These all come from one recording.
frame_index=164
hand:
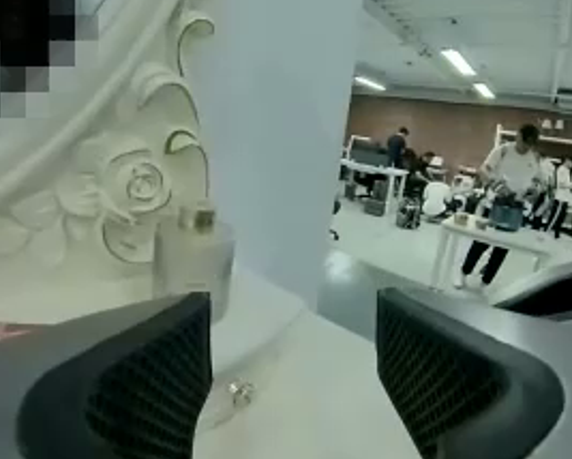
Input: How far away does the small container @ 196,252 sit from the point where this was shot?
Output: 24.8 cm
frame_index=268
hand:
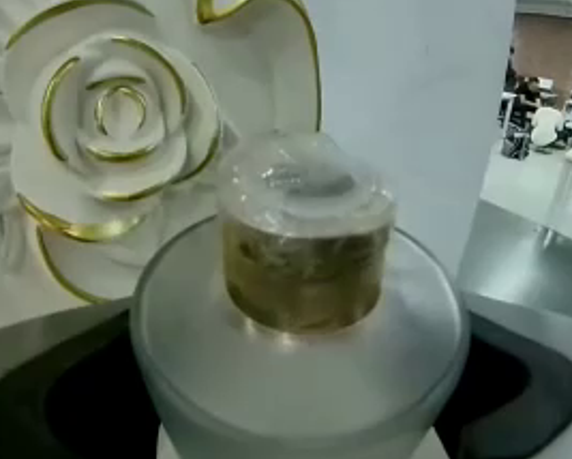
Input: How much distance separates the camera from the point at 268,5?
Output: 9.5 cm
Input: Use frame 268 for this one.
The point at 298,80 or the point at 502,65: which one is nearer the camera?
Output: the point at 298,80
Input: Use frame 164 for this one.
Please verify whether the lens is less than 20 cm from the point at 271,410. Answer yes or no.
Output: no
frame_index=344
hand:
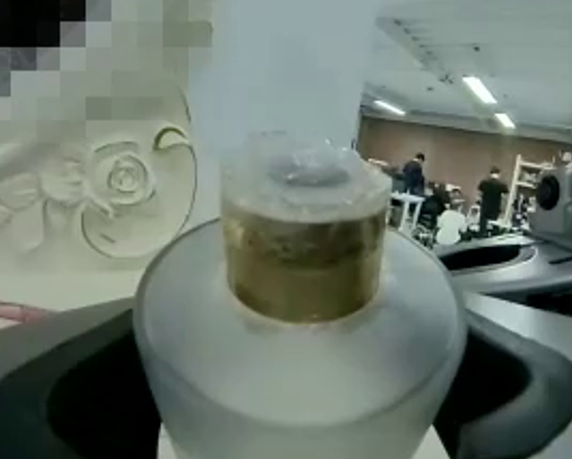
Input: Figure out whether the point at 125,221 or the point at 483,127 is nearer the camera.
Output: the point at 125,221
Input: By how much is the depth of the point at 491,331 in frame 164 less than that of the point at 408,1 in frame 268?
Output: 12.6 cm
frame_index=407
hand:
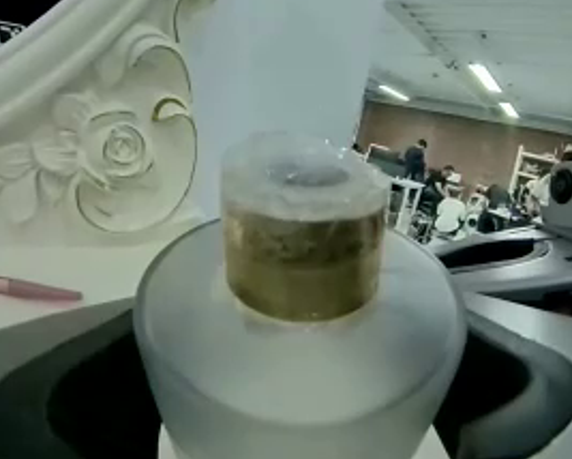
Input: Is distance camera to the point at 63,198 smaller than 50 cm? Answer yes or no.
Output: yes
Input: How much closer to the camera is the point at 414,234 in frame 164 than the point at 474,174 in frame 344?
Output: 66.8 cm
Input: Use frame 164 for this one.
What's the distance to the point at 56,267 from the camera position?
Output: 24.9 cm
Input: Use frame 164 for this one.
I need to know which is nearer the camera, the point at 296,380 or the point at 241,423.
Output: the point at 241,423
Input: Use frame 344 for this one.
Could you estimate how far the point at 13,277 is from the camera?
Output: 23.1 cm
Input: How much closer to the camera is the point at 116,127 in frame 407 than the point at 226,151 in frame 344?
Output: 16.3 cm
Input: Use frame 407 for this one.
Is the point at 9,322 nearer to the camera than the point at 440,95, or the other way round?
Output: the point at 9,322
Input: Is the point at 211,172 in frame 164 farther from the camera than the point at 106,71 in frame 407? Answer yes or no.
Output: yes
